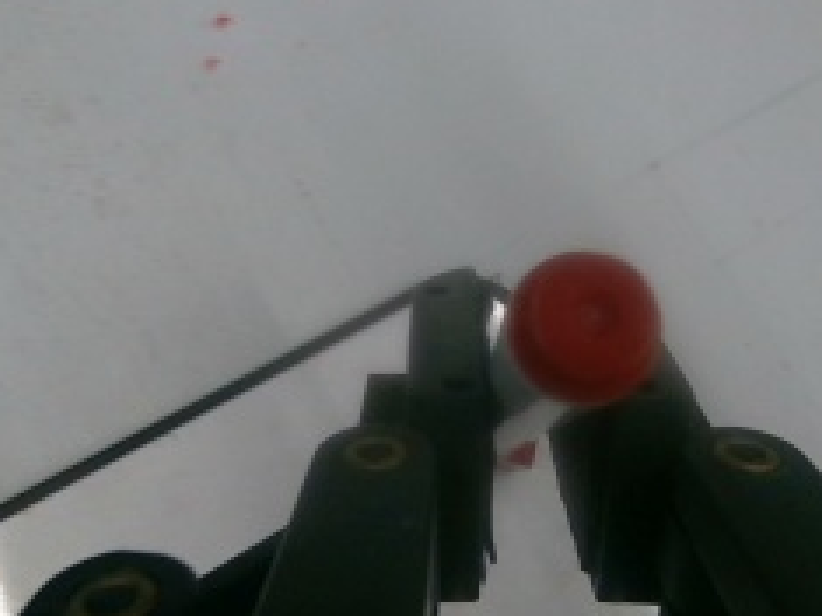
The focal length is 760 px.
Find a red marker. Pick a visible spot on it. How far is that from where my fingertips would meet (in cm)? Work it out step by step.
Where the fingertips would meet: pixel (513, 359), depth ≈ 11.2 cm
Red marker: pixel (582, 323), depth ≈ 7.1 cm
Forward = object depth - fingertip depth = 7.1 - 11.2 = -4.1 cm
Right of the fingertips ≈ 0.3 cm
Down from the fingertips ≈ -0.6 cm
Distance = √(forward² + right² + down²) = √((-4.1)² + 0.3² + (-0.6)²) = 4.2 cm
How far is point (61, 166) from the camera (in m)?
0.170
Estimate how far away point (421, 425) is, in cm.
8.1
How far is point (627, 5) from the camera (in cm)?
21.1
